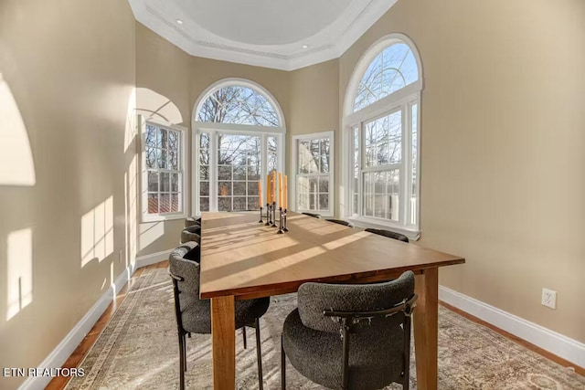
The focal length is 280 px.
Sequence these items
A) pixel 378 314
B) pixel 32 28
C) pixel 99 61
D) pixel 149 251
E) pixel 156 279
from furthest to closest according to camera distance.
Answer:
pixel 149 251 > pixel 156 279 > pixel 99 61 > pixel 32 28 > pixel 378 314

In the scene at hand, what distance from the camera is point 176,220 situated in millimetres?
4586

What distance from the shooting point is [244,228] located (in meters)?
2.27

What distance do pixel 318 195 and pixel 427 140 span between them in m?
2.59

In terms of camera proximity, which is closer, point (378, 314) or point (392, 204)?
point (378, 314)

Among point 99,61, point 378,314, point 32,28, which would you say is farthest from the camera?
point 99,61

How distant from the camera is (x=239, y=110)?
5234 millimetres

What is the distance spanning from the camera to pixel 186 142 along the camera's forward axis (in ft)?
15.5

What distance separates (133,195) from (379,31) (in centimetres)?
400

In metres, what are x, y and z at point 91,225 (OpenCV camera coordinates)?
(-1.69, 0.25, 2.35)

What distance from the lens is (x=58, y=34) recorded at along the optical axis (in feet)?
5.91

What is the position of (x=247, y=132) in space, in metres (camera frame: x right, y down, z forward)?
(-0.85, -1.17, 5.25)

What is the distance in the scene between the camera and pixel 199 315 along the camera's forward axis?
4.68 ft

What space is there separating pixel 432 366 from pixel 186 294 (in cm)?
133

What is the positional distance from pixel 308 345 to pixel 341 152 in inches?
160

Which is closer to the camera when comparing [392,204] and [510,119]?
[510,119]

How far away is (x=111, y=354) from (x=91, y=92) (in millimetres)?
2041

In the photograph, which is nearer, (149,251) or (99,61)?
(99,61)

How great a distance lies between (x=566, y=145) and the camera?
6.05ft

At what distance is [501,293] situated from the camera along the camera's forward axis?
2.27 meters

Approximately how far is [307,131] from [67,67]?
12.7ft

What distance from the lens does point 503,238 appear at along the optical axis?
2250 millimetres

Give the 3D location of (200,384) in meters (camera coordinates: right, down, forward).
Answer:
(-0.53, 1.09, 1.61)
